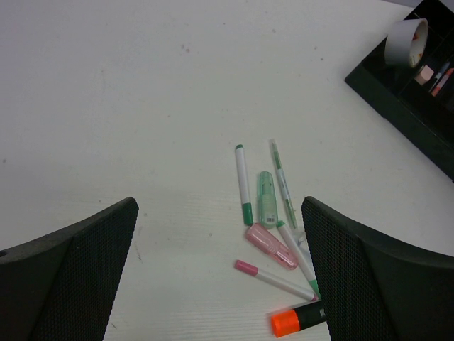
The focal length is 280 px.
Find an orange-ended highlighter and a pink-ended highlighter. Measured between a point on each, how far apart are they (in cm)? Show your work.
Orange-ended highlighter: pixel (295, 320), depth ~ 35.4 cm
Pink-ended highlighter: pixel (259, 236), depth ~ 38.4 cm
Difference in the image plane ~ 11.1 cm
Depth difference = 38.4 - 35.4 = 3.0 cm
Distance = sqrt(difference in the image plane**2 + depth difference**2) = sqrt(11.1**2 + 3.0**2) = 11.5 cm
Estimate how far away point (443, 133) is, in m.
0.532
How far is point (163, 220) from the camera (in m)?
0.373
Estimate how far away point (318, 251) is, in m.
0.123
